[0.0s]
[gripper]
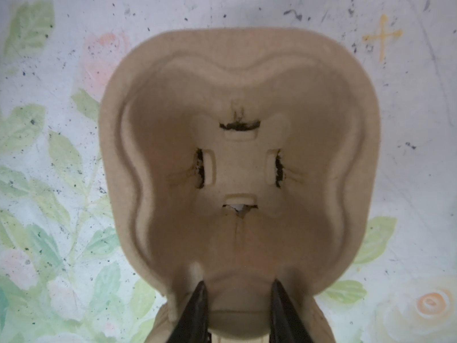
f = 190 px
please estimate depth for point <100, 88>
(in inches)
about 6.2 inches
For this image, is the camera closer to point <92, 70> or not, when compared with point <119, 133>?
no
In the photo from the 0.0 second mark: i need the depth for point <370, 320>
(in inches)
about 6.1 inches
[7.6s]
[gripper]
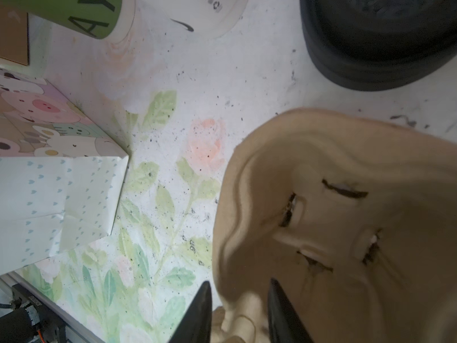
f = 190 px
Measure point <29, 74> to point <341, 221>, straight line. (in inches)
about 18.2 inches
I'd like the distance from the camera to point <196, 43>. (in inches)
about 6.8 inches
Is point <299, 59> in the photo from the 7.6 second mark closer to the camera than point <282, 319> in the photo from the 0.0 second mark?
no
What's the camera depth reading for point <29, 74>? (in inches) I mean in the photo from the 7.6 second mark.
about 12.8 inches
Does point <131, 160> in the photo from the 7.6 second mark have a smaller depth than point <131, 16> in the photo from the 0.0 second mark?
no
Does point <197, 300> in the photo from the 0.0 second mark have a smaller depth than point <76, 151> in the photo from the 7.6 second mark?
yes
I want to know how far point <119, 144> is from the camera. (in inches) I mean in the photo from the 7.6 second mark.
about 9.2 inches
